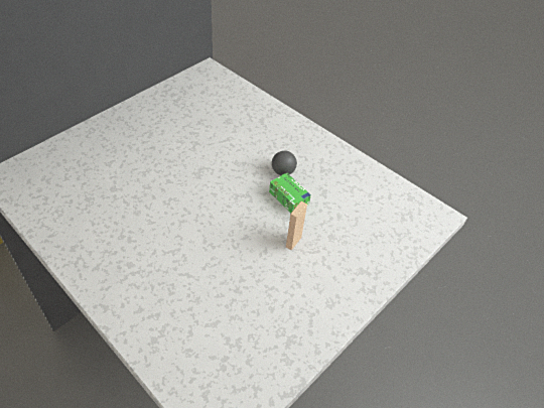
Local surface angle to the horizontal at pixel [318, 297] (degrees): 0
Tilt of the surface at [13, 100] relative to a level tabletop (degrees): 90
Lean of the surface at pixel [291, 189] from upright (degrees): 90
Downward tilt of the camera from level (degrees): 49
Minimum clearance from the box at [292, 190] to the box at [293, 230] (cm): 5
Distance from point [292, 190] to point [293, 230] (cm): 14
